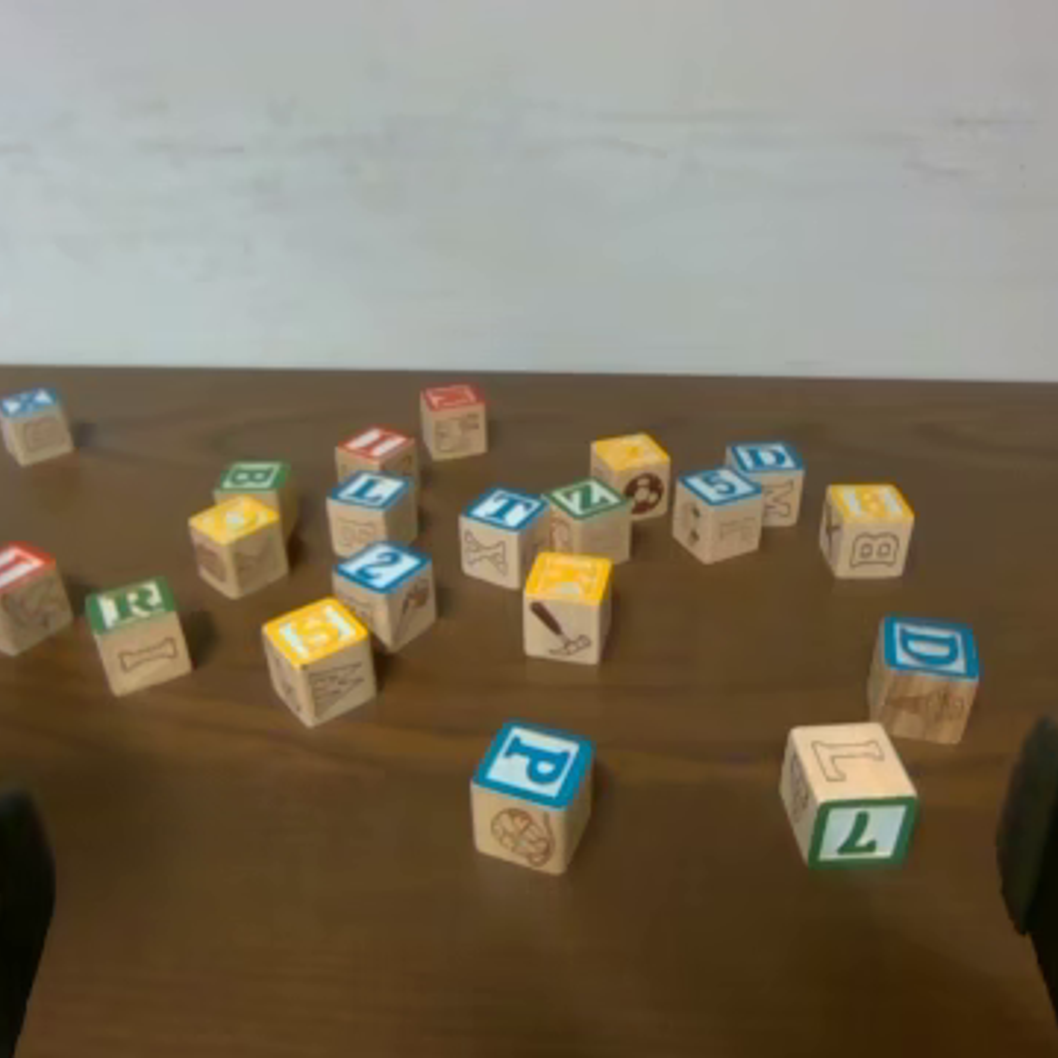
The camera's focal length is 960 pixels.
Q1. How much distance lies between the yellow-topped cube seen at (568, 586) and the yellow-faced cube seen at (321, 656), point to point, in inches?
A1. Estimated: 3.8 inches.

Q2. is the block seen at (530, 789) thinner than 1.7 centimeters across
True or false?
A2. false

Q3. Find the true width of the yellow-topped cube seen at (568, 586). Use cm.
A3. Around 3.3 centimeters across.

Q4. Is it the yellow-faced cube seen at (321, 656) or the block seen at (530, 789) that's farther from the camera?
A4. I think the yellow-faced cube.

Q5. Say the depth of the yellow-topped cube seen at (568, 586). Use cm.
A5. I'd say 36.8 centimeters.

